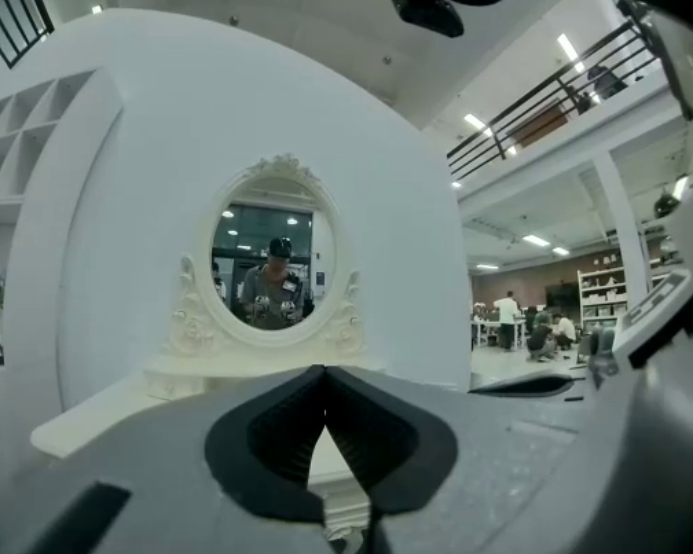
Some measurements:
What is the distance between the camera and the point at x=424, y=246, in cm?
Approximately 98.9 centimetres.

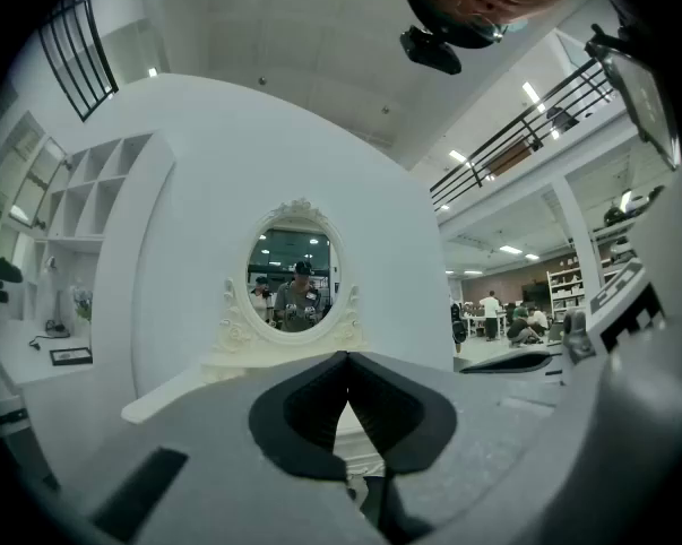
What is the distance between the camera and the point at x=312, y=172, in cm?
Approximately 93.8 centimetres.

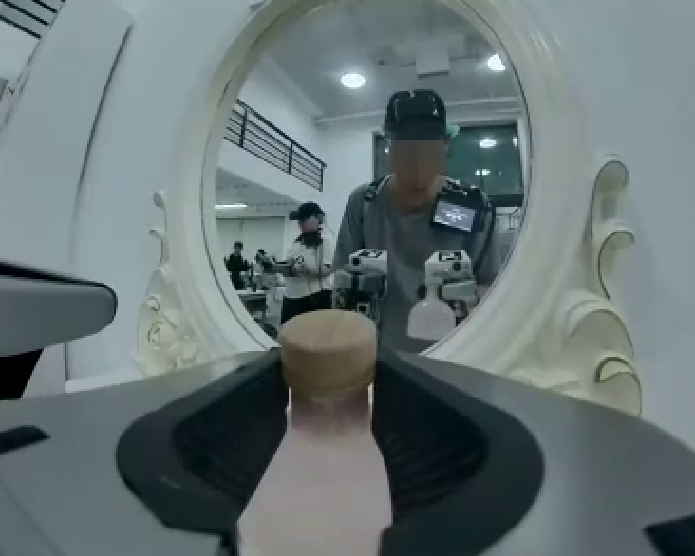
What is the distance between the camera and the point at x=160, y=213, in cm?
Approximately 40.6 centimetres.

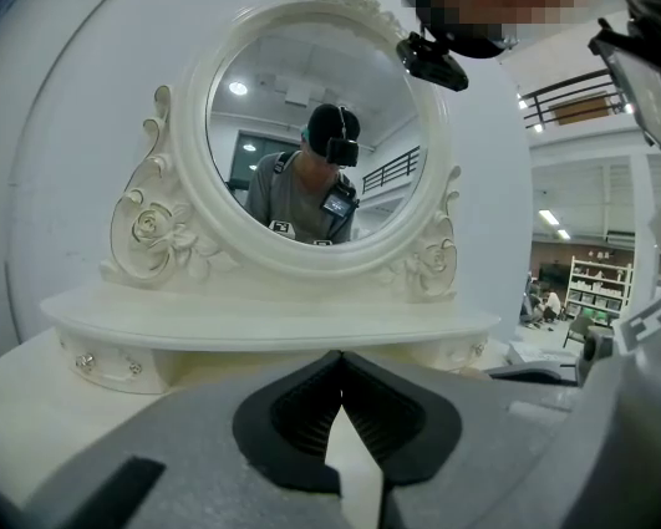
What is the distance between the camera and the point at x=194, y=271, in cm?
Approximately 24.4 centimetres.

